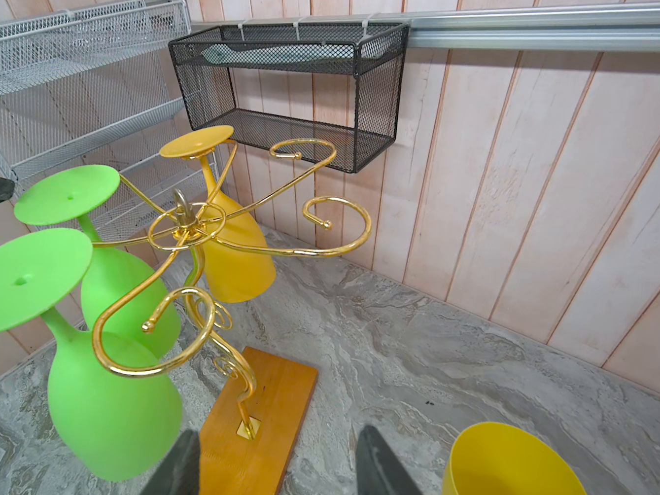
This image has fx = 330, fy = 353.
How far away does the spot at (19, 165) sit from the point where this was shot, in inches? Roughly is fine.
Approximately 16 inches.
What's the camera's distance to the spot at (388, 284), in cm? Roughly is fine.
64 centimetres or so.
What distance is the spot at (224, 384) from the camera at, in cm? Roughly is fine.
The camera is 48 centimetres from the spot at (224, 384).
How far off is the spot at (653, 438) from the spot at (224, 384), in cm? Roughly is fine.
Around 54 centimetres.
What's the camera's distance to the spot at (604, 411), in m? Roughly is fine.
It's about 0.47 metres away.
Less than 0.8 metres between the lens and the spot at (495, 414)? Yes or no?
yes
